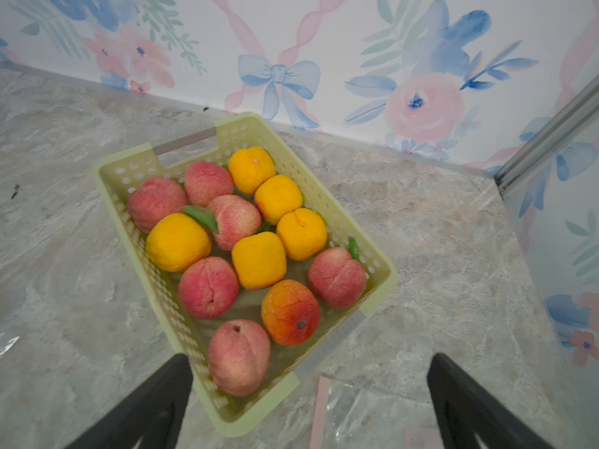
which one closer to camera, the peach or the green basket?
The peach
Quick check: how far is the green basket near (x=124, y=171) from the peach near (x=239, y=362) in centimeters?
24.2 centimetres
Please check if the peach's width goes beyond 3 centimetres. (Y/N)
Y
